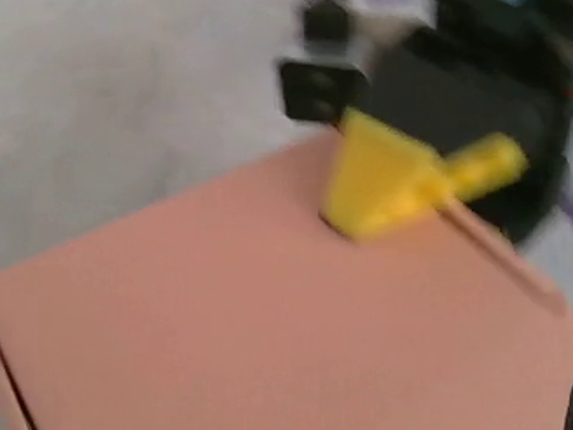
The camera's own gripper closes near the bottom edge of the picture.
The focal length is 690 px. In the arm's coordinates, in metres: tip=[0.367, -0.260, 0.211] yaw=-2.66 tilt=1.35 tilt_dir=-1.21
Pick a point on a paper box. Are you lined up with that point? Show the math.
Paper box: pixel (287, 346)
Going straight down, the gripper lands: below the picture
Offset right in the picture ≈ 0.051 m
Offset up in the picture ≈ 0.065 m
Picture right, in the arm's axes = (cos(yaw), sin(yaw)) = (cos(-2.66), sin(-2.66)) = (-0.886, -0.463)
Picture up, in the arm's axes = (-sin(yaw), cos(yaw)) = (0.463, -0.886)
Move = offset right × picture right + offset up × picture up = 0.051 × (-0.886, -0.463) + 0.065 × (0.463, -0.886) = (-0.015, -0.081) m
Goal = tip + move = (0.367, -0.260) + (-0.015, -0.081) = (0.352, -0.341) m
Distance to move = √((-0.015)² + (-0.081)²) = 0.082 m
Lined up (within 0.02 m)? 0.082 ≥ 0.02, so no
